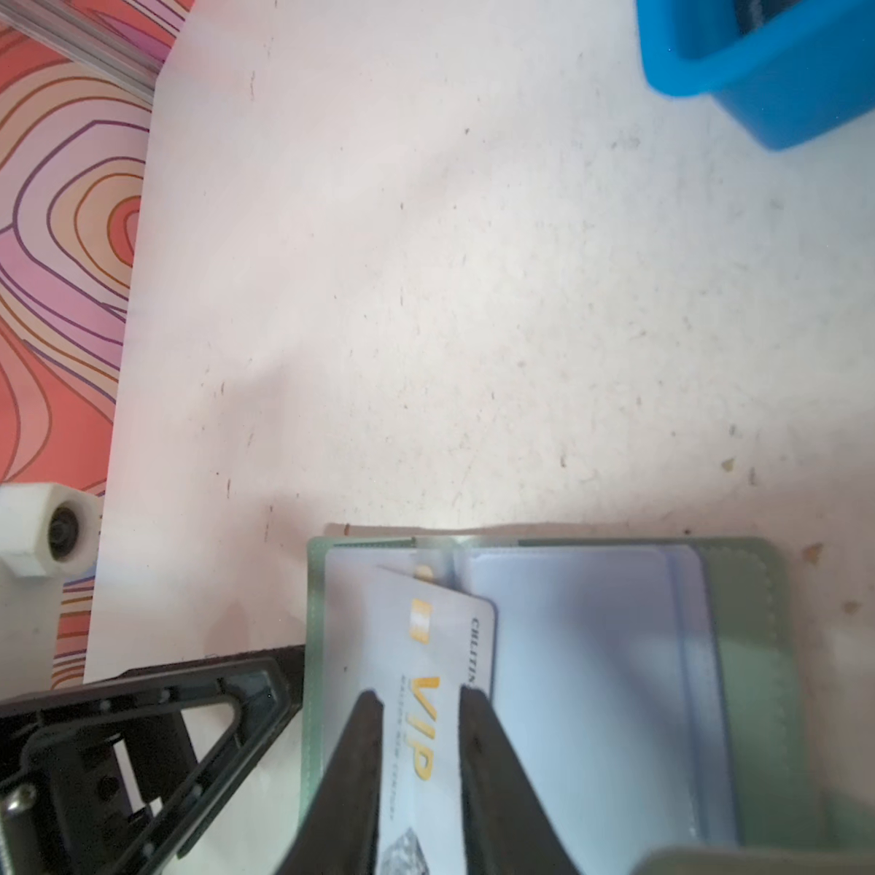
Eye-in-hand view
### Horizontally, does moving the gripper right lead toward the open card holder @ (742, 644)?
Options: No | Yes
Yes

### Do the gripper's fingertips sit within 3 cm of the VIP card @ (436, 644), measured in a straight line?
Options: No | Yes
No

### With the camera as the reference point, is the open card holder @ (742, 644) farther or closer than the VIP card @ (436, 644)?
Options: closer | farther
closer

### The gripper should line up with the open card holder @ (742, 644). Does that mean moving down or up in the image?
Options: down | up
up

